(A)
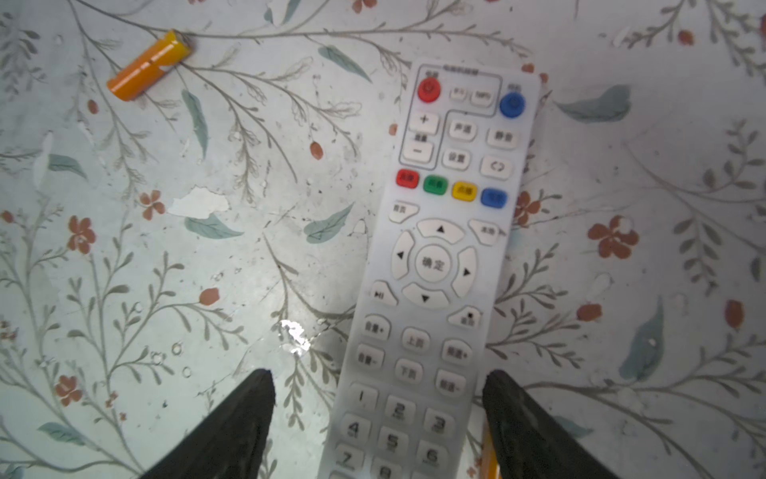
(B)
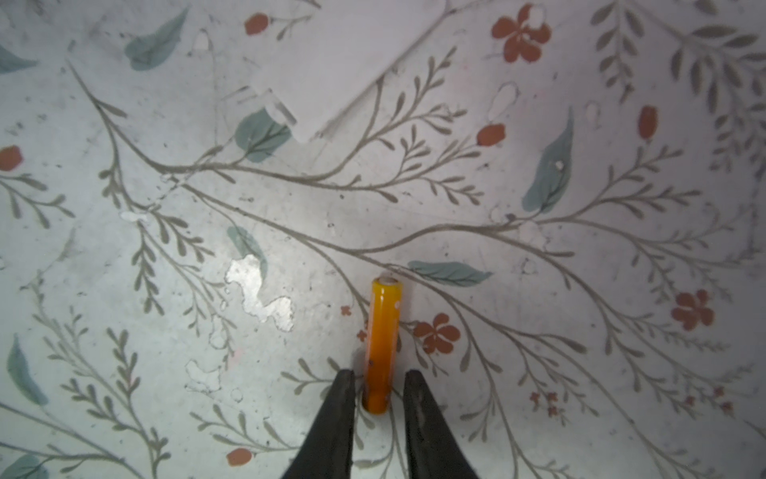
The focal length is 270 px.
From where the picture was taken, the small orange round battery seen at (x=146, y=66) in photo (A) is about 13.0 cm away.
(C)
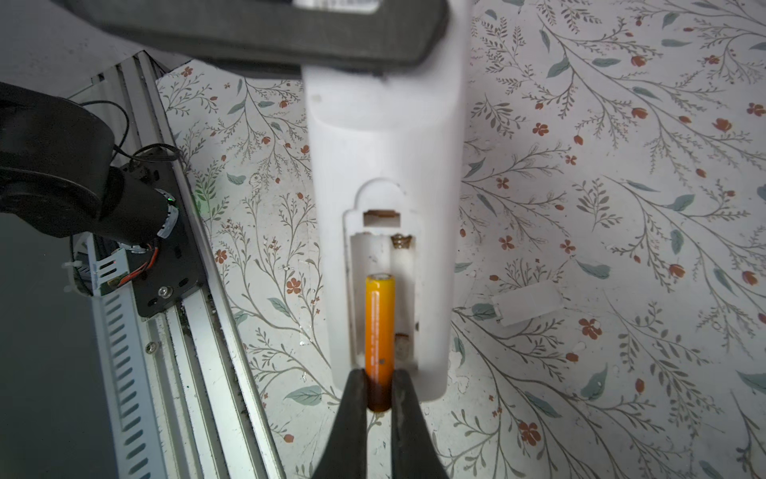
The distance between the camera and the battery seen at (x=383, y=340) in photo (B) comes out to 9.1 cm.
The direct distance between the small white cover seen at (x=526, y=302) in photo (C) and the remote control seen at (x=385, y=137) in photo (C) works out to 22.0 cm.
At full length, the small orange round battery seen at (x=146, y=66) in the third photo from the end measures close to 4.3 cm.
